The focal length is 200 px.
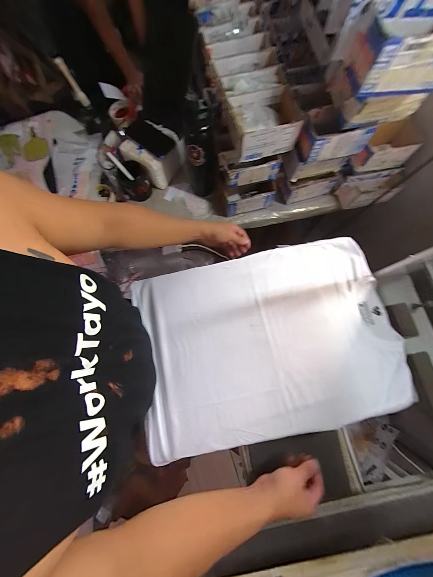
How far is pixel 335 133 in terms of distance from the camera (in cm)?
47.3

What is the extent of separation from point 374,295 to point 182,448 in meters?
0.561

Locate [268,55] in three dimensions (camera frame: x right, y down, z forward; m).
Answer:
(0.139, -0.627, 0.540)

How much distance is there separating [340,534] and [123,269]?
3.340ft

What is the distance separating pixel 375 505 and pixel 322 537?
126 mm

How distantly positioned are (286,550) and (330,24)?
3.358 ft

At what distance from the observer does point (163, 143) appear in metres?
0.666

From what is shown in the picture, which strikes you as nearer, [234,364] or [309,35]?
[234,364]

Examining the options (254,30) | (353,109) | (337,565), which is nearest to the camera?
(337,565)

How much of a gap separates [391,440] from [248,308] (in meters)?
0.912

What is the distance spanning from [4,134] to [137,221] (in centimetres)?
51.4

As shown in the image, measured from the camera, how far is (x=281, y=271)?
49.4cm

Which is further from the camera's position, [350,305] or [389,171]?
[389,171]

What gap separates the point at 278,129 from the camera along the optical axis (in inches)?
18.88

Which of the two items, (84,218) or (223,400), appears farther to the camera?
(223,400)

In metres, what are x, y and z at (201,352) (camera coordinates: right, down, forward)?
(-0.035, 0.150, 0.472)

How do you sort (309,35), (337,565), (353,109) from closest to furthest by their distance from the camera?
(337,565), (353,109), (309,35)

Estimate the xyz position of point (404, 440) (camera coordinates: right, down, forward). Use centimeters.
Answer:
(74.4, 60.3, 79.7)

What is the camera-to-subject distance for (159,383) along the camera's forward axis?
1.484ft

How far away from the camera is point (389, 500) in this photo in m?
0.402

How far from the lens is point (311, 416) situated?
0.416m

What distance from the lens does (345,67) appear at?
0.413 meters

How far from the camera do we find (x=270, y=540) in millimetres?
380
